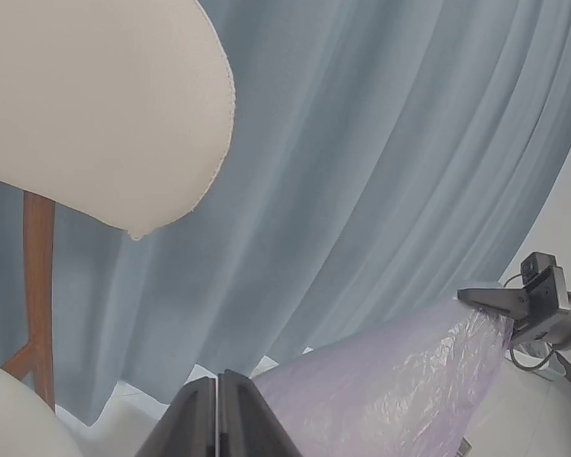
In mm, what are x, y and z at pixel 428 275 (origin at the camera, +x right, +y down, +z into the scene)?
(543, 178, 1222)

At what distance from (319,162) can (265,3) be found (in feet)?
0.947

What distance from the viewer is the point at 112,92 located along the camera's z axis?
138mm

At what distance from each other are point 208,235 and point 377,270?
61.1 cm

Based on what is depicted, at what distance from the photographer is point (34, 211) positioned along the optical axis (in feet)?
0.698

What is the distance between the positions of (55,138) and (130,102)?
52 millimetres

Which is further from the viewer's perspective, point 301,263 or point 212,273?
point 301,263

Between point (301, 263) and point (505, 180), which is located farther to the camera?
point (505, 180)

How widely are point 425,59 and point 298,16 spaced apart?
0.396 m

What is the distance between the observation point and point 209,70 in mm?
141

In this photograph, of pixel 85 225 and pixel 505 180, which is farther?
pixel 505 180

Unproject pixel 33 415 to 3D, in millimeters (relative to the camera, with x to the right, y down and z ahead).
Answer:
(-201, 164, 198)

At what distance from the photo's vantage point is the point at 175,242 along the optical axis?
49.9cm

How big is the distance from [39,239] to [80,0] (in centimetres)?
20.0

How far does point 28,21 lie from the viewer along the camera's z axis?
11.6 centimetres

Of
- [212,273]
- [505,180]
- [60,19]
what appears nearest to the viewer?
[60,19]

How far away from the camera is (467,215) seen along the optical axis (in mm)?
1135

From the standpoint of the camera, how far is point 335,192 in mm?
592

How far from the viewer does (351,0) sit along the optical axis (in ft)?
1.590

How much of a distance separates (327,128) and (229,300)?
1.371 feet

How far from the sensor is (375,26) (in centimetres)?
49.8

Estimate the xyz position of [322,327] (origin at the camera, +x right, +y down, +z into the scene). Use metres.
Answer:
(0.106, 0.271, 0.893)

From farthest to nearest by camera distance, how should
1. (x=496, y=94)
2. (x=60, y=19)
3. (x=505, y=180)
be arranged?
(x=505, y=180) → (x=496, y=94) → (x=60, y=19)
